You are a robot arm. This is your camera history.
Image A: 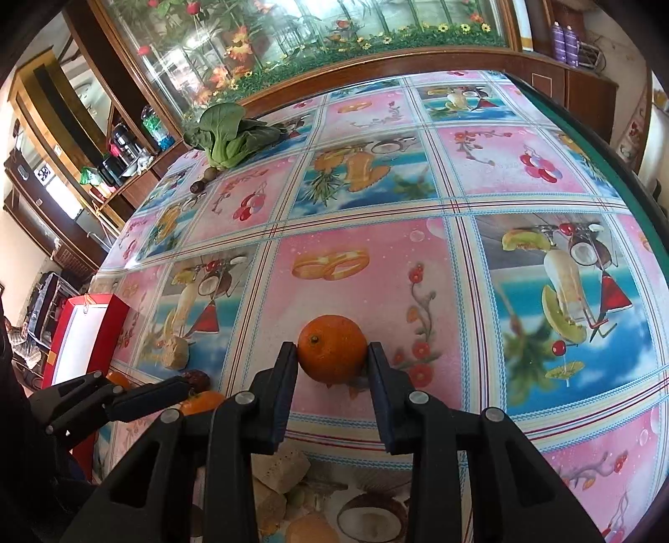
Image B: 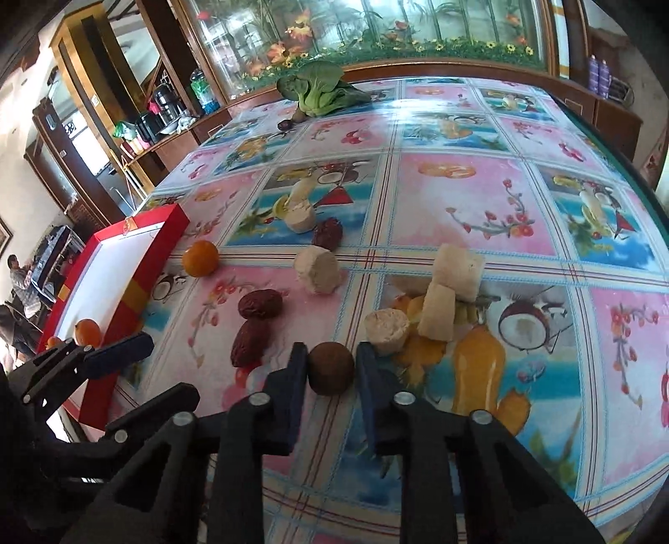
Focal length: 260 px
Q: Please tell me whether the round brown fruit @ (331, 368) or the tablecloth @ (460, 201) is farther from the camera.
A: The tablecloth.
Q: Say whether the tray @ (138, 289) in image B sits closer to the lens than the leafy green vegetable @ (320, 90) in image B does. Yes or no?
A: Yes.
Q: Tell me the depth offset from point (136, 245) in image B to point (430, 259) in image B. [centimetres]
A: -12.0 centimeters.
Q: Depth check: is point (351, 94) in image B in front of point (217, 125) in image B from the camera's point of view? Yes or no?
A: Yes.
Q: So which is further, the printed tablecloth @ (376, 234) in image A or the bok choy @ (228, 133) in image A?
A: The bok choy.
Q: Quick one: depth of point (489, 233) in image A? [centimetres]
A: 13.7 centimeters.
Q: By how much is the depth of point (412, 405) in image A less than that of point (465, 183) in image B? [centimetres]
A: 10.8 centimeters.
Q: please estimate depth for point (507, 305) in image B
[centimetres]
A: 11.5 centimeters.
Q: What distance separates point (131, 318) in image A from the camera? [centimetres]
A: 22.6 centimeters.
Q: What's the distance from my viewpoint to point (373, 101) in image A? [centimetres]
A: 30.3 centimeters.
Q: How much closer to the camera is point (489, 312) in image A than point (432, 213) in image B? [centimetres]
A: 5.5 centimeters.
